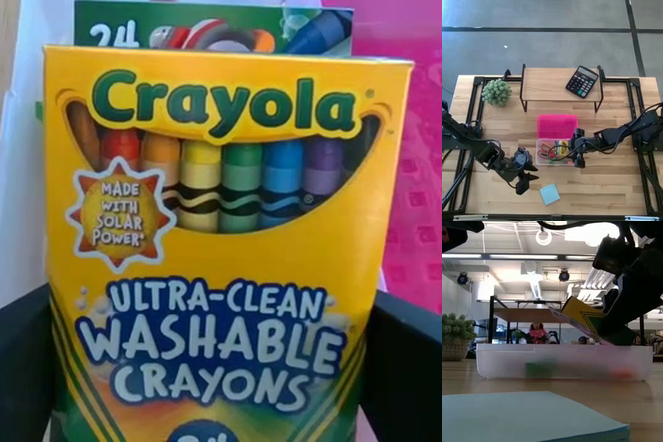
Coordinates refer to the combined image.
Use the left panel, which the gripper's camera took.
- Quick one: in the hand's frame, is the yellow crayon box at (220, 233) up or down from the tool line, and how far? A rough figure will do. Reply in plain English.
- Shift 1 inch up to line up.
